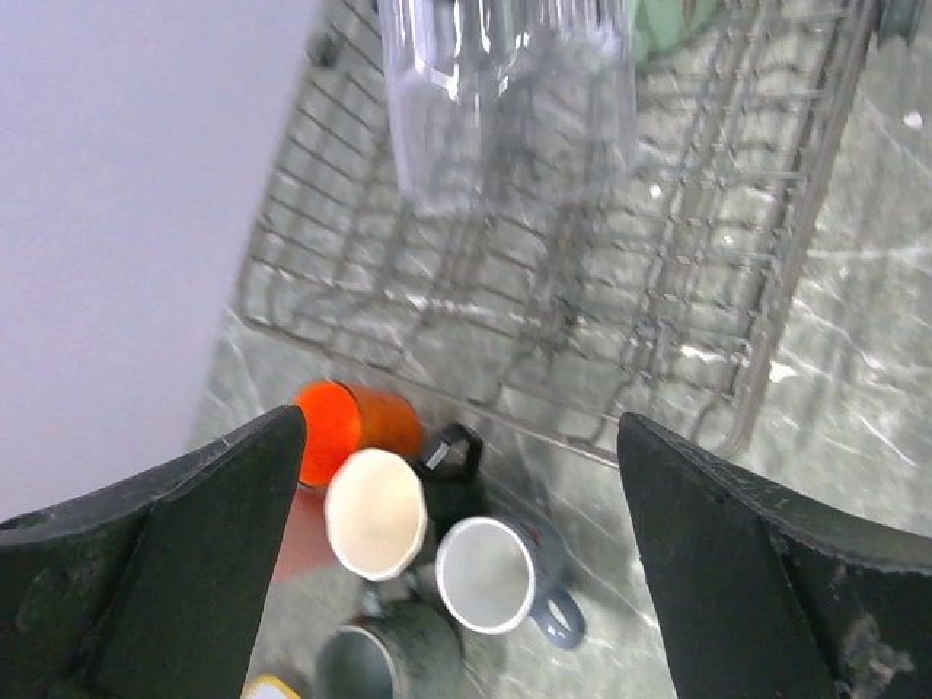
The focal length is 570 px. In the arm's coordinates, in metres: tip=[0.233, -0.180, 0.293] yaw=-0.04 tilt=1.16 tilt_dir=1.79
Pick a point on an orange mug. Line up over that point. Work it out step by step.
Orange mug: at (350, 423)
Where the gripper would land: (685, 458)
Error right in the image ≈ -0.235 m
Error up in the image ≈ 0.029 m
Image right, in the arm's axes = (cos(yaw), sin(yaw)) = (cos(-0.04), sin(-0.04)) = (0.999, -0.040)
Image up, in the arm's axes = (-sin(yaw), cos(yaw)) = (0.040, 0.999)
Move = error right × image right + error up × image up = -0.235 × (0.999, -0.040) + 0.029 × (0.040, 0.999) = (-0.234, 0.038) m
New position = tip + move = (0.233, -0.180) + (-0.234, 0.038) = (-0.001, -0.142) m
Distance to move = √((-0.234)² + 0.038²) = 0.237 m
Lined up already (within 0.02 m)? 0.237 ≥ 0.02, so no
